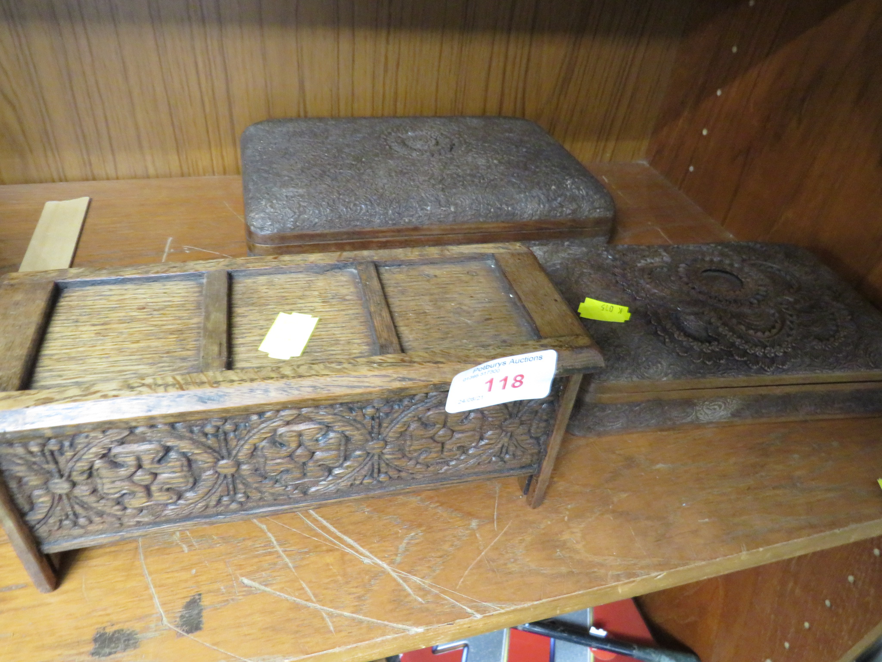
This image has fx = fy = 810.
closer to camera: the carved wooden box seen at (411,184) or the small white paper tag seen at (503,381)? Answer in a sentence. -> Of the carved wooden box seen at (411,184) and the small white paper tag seen at (503,381), the one in front from the camera's view is the small white paper tag.
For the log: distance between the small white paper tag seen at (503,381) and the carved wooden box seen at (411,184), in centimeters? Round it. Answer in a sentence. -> The straight-line distance between the small white paper tag seen at (503,381) and the carved wooden box seen at (411,184) is 18 centimeters.
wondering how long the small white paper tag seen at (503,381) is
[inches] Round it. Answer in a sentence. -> Measured end to end, the small white paper tag seen at (503,381) is approximately 2 inches.
